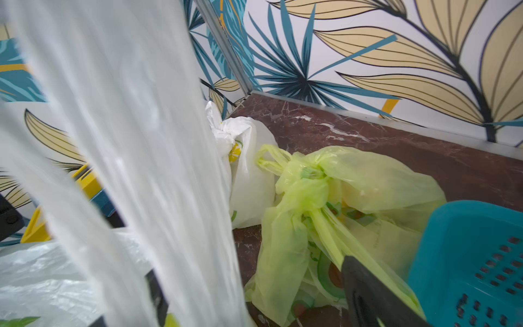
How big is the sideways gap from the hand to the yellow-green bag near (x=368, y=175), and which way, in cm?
Right by 11.8 cm.

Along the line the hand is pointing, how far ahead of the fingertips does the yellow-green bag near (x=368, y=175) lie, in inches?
4.3 in.

